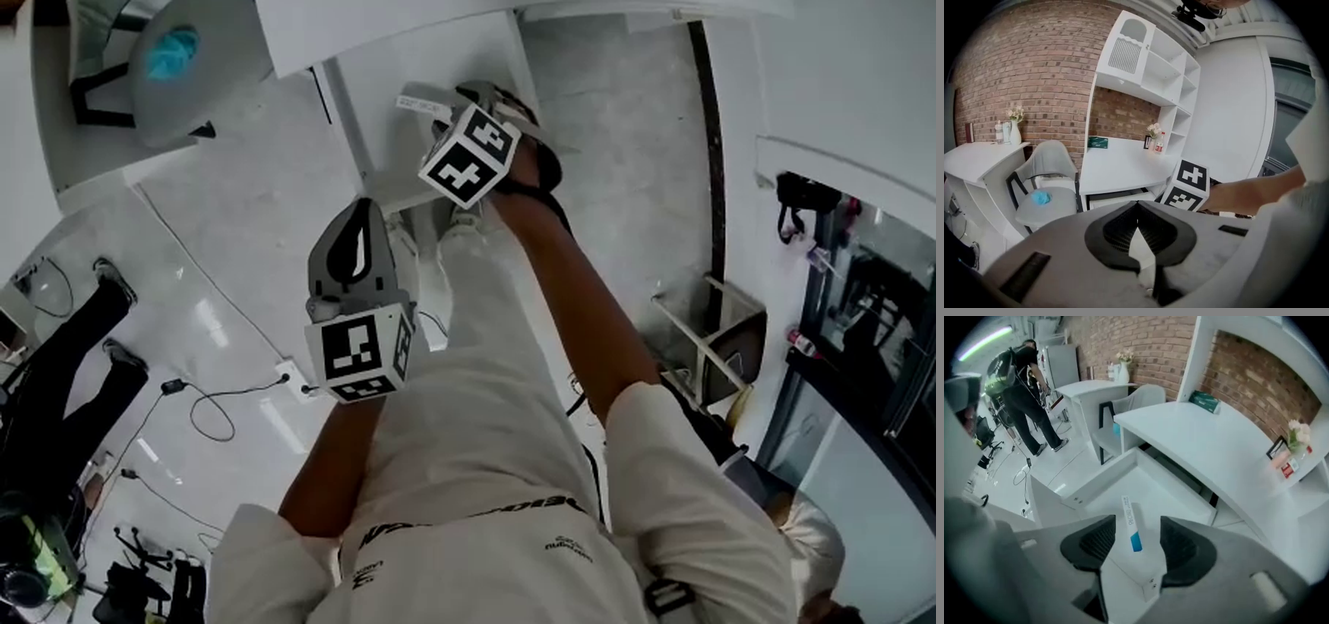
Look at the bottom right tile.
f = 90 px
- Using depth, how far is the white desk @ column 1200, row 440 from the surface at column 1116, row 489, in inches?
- 11.9in
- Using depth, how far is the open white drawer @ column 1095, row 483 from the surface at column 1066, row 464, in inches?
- 42.8in
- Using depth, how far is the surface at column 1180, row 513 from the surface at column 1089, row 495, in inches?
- 12.4in
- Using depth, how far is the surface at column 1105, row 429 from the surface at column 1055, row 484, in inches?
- 34.0in
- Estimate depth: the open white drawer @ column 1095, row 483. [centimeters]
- 27.9cm
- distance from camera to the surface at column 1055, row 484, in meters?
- 0.888m
